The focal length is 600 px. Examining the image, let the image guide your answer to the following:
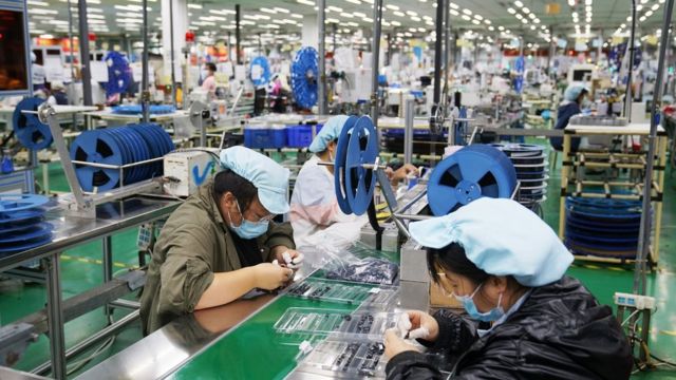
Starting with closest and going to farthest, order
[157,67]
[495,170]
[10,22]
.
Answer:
1. [495,170]
2. [10,22]
3. [157,67]

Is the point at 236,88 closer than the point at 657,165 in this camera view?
No

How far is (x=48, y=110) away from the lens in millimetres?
2682

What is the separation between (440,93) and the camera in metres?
6.25

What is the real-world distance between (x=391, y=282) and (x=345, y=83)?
4643 mm

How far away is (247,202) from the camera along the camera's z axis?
2.13m

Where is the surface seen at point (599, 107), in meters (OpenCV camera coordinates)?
(3.89, -1.23, 8.94)

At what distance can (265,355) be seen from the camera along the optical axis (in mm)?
1695

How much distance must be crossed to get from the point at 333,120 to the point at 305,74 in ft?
9.38

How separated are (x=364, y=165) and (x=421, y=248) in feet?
1.31

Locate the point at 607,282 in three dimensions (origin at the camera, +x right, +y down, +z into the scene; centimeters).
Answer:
(222, 76, 494)

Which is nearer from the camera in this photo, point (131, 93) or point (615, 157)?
point (615, 157)

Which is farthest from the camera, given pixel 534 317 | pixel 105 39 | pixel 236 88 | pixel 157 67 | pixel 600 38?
pixel 105 39

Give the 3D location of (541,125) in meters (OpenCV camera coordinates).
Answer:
(4.54, -1.45, 13.41)

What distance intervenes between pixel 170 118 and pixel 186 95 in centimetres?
204

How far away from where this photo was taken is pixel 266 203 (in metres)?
2.10

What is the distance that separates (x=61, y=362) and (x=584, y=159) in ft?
15.6

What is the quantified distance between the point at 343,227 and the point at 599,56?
21.7m

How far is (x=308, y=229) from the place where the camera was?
3500mm

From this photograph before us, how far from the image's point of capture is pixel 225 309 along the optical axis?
2.01m

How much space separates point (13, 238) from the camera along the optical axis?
259cm

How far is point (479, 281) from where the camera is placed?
1355 millimetres

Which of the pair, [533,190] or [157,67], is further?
[157,67]
